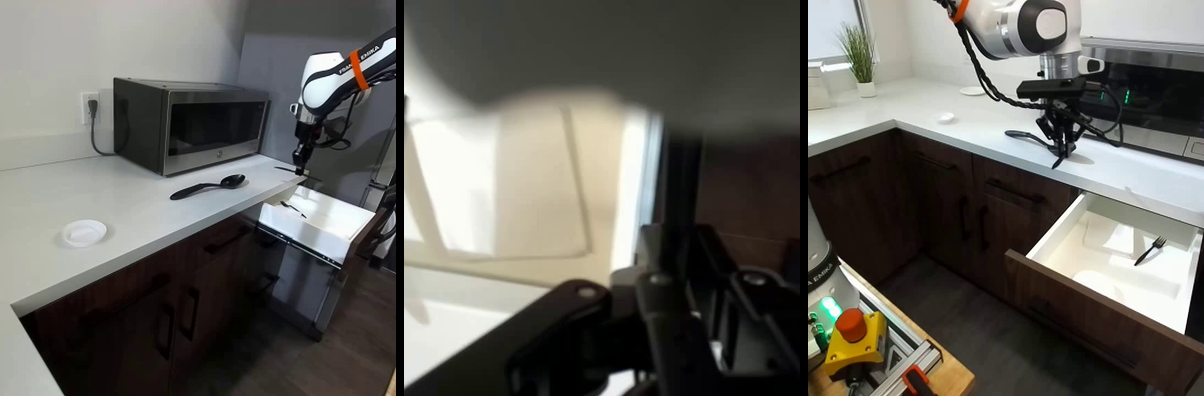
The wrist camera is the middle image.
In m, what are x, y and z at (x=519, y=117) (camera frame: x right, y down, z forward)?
(-0.065, -0.064, 0.401)

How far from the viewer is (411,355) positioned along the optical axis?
321 millimetres

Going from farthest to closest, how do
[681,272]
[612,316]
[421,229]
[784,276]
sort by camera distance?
[421,229] → [784,276] → [681,272] → [612,316]

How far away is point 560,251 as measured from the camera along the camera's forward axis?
1.404 feet

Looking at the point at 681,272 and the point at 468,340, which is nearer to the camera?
the point at 681,272

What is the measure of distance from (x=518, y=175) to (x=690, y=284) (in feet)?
0.908

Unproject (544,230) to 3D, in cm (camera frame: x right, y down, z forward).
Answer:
(-4.9, 2.7, 42.5)

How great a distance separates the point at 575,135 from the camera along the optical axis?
0.406 metres

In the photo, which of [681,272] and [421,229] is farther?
[421,229]

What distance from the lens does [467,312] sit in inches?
12.03

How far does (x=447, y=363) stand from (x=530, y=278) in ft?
1.129

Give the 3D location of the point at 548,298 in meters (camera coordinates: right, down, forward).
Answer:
(-0.012, 0.024, 0.117)

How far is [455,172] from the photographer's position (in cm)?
41.7

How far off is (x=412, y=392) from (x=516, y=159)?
13.04 inches

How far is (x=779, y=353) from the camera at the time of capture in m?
0.096

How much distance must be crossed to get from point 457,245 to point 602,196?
0.441 ft

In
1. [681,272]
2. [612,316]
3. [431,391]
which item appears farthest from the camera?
[681,272]

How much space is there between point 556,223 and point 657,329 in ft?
1.071

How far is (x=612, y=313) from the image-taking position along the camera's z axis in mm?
121

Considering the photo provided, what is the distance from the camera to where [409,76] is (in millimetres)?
410

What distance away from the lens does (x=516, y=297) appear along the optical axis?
0.323m

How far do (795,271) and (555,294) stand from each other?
318 mm

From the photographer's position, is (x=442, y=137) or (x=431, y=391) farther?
(x=442, y=137)
